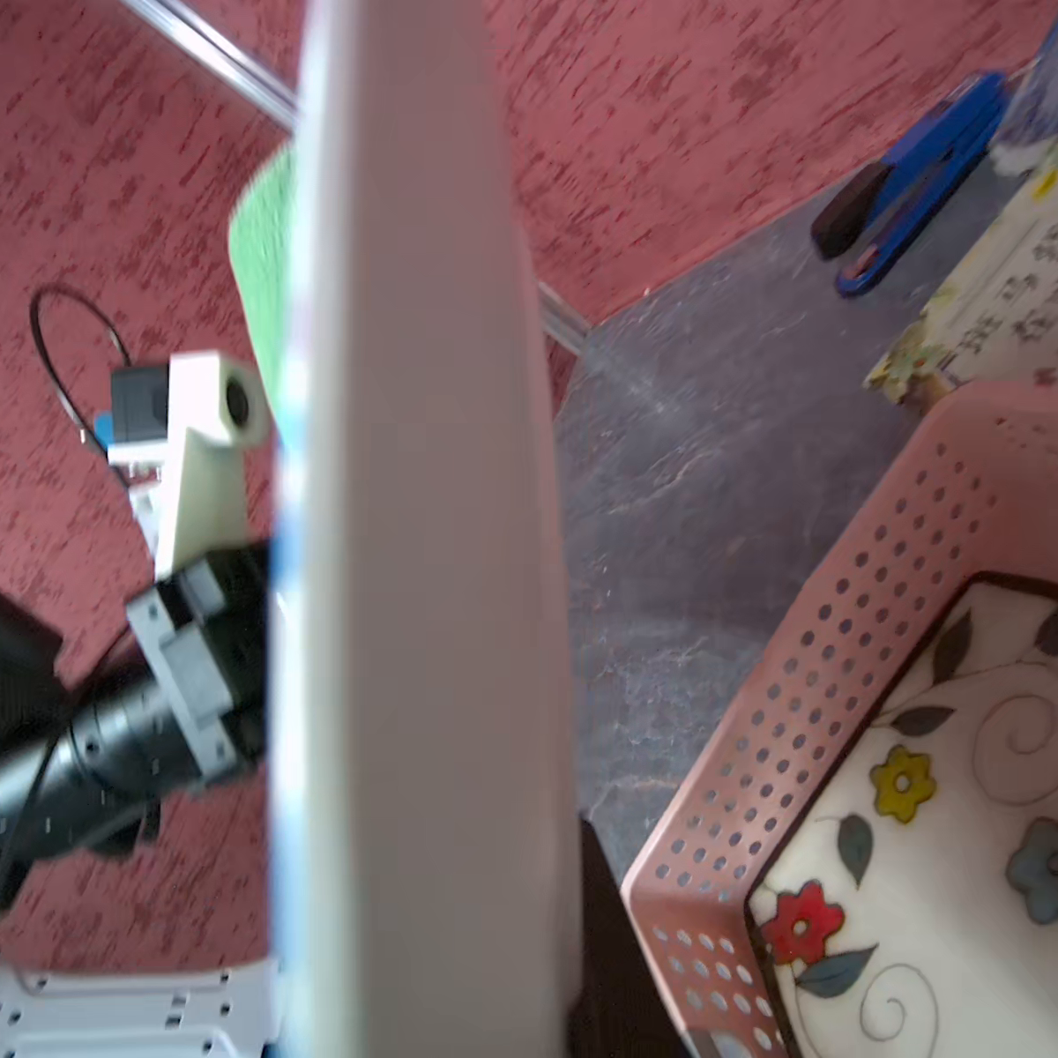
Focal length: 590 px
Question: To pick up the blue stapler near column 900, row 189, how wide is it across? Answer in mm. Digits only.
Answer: 56

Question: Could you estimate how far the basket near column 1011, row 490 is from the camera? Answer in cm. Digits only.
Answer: 29.7

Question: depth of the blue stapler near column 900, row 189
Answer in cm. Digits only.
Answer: 42.9

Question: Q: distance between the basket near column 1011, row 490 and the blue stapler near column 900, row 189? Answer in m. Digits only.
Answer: 0.249

